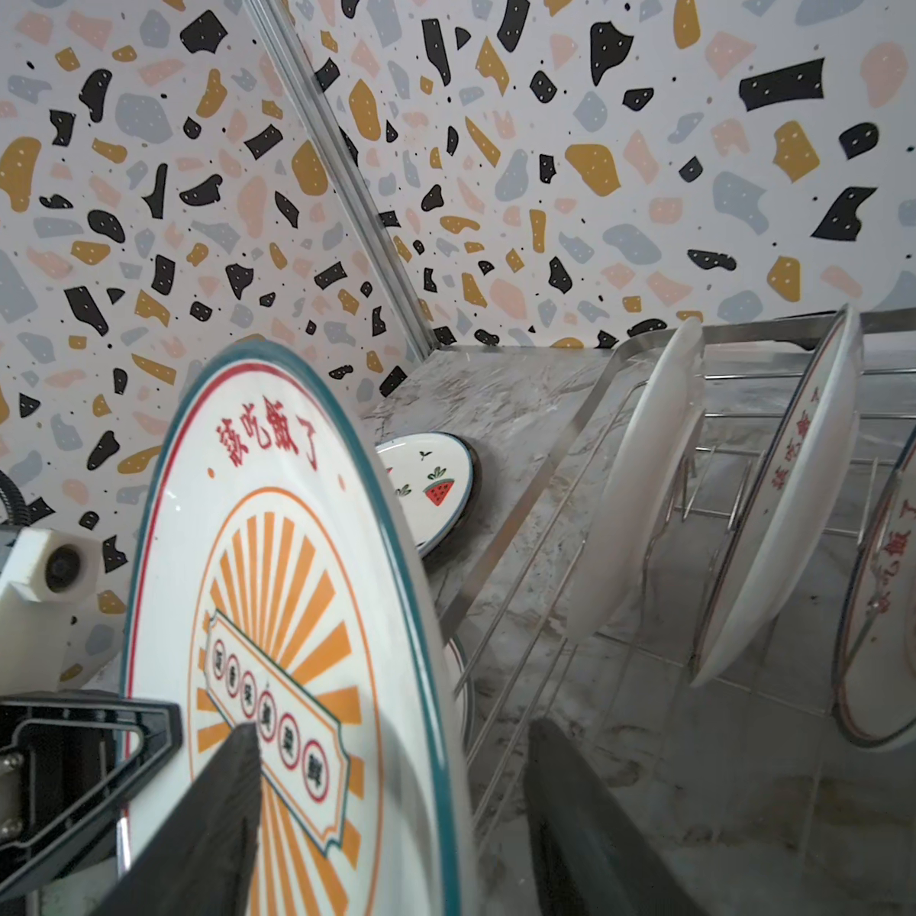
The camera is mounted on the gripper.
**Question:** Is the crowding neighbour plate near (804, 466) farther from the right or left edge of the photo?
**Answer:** Left.

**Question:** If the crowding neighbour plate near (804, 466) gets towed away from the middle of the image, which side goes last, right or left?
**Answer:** Left.

